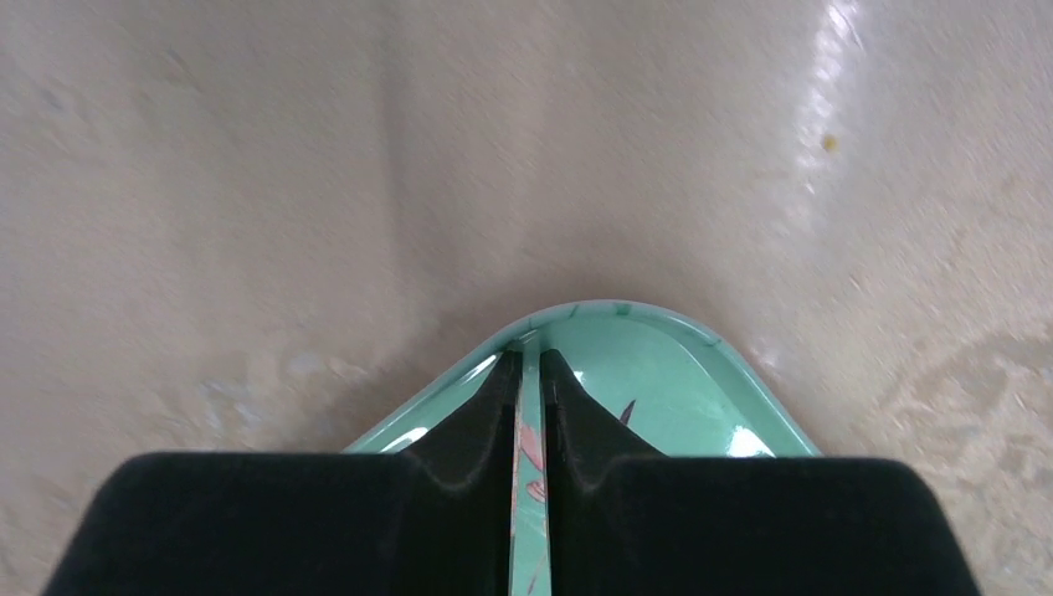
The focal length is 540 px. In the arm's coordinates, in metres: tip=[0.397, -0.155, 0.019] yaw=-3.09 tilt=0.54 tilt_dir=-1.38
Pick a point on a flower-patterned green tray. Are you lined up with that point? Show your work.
Flower-patterned green tray: at (659, 369)
Spot straight below the gripper: (532, 357)
Offset right in the image ≈ 0.037 m
Offset up in the image ≈ -0.004 m
Image right, in the arm's axes = (cos(yaw), sin(yaw)) = (cos(-3.09), sin(-3.09)) = (-0.999, -0.052)
Image up, in the arm's axes = (-sin(yaw), cos(yaw)) = (0.052, -0.999)
Move = offset right × image right + offset up × image up = 0.037 × (-0.999, -0.052) + (-0.004) × (0.052, -0.999) = (-0.037, 0.002) m
Target = tip + move = (0.397, -0.155) + (-0.037, 0.002) = (0.360, -0.153) m
Distance to move = √((-0.037)² + 0.002²) = 0.037 m
Lined up (within 0.02 m)? 0.037 ≥ 0.02, so no
